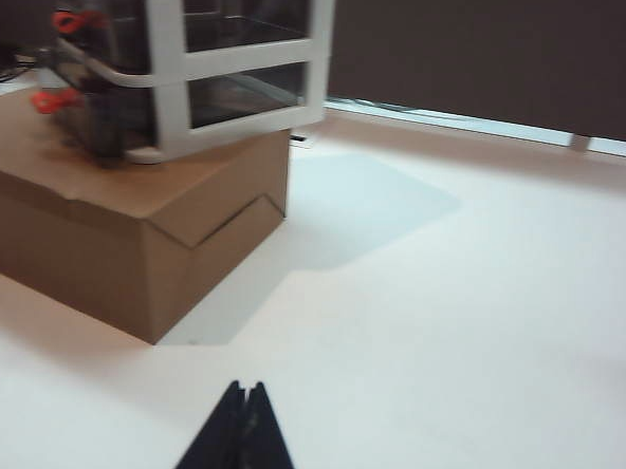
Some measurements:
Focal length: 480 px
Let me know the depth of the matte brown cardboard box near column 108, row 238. Seen from the camera, the matte brown cardboard box near column 108, row 238 lies at a depth of 27.2 cm.
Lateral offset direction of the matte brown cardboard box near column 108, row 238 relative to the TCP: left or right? Measured against the claw, the matte brown cardboard box near column 108, row 238 lies left.
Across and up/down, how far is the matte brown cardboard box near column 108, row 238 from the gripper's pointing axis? In the gripper frame, pointing the fingers straight at the matte brown cardboard box near column 108, row 238 calls for a shift of 9.9 cm to the left and 7.2 cm down.
